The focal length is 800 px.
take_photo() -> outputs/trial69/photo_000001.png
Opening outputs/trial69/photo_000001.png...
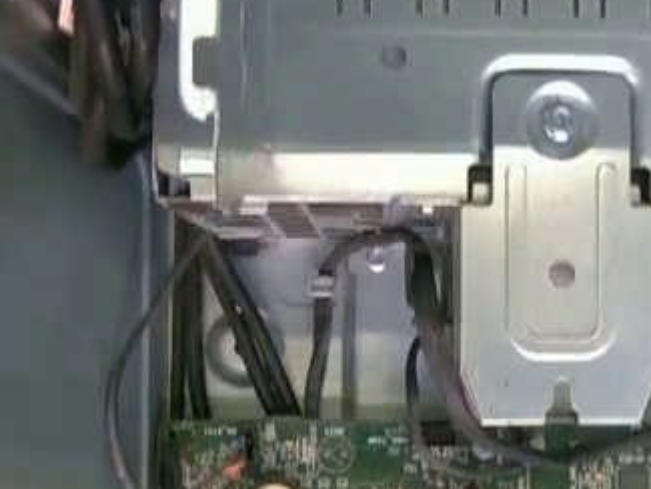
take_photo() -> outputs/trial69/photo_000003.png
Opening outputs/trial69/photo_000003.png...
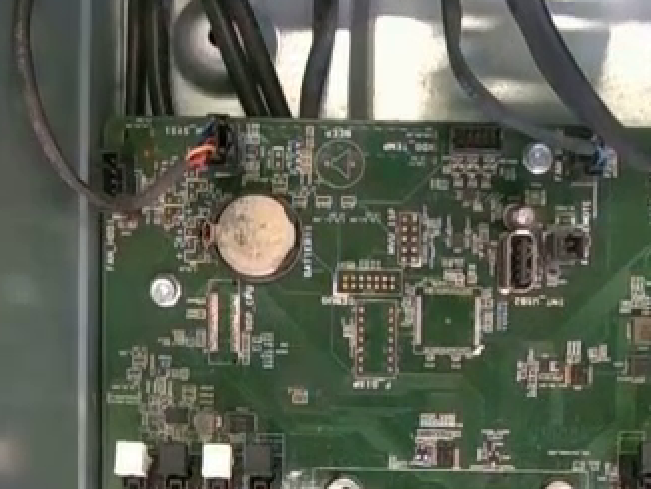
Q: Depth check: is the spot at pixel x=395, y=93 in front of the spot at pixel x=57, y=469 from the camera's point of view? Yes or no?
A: No
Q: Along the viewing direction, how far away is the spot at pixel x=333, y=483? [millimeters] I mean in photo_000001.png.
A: Approx. 265 mm
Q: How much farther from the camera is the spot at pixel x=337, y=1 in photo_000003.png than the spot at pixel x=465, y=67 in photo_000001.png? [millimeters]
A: 30 mm
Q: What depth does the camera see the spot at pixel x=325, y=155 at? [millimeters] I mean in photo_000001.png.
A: Approx. 194 mm
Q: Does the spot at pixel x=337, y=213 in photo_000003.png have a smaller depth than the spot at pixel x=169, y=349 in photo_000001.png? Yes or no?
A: Yes
